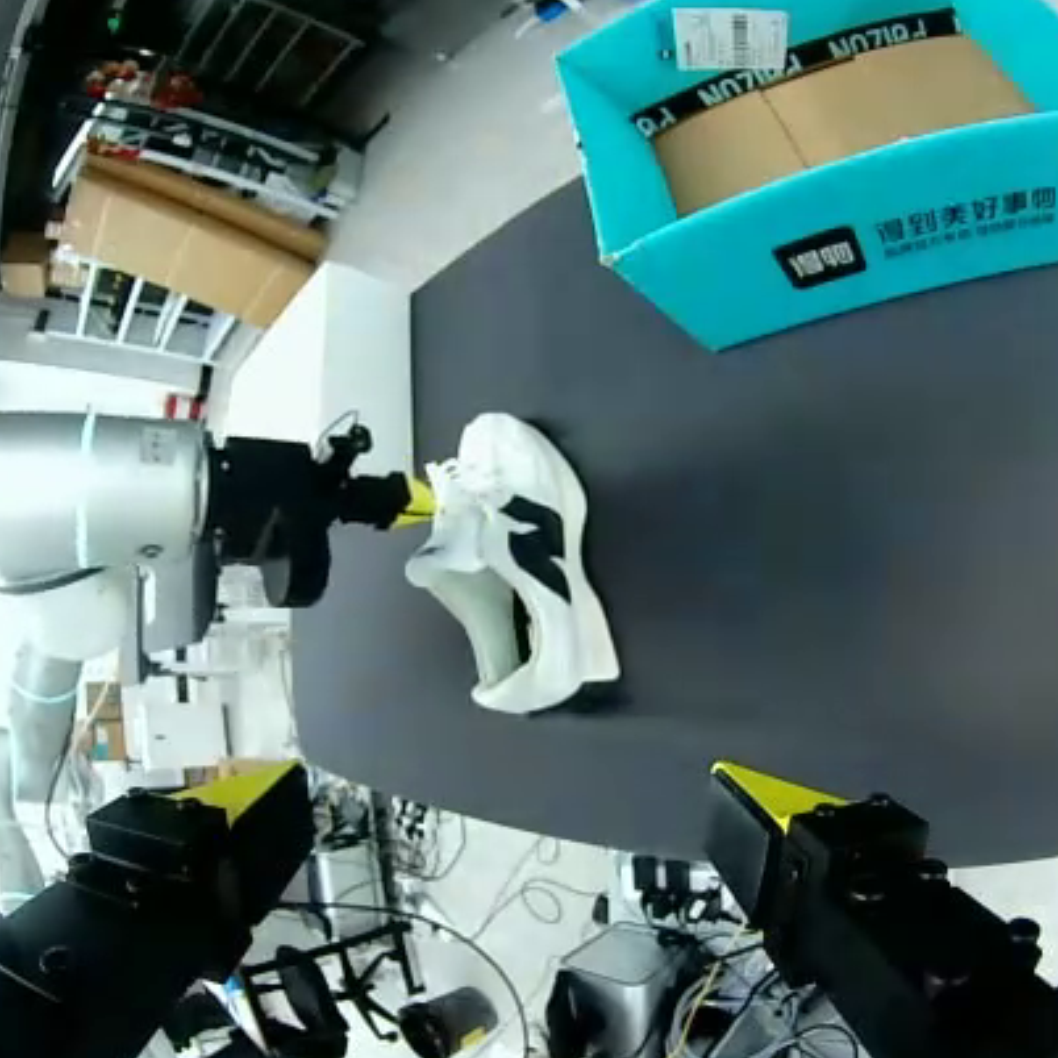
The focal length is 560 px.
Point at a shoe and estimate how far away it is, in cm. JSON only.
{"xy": [503, 546], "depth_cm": 44.1}
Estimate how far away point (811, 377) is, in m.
0.355
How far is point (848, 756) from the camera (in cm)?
32.4
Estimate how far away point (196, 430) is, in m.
0.308
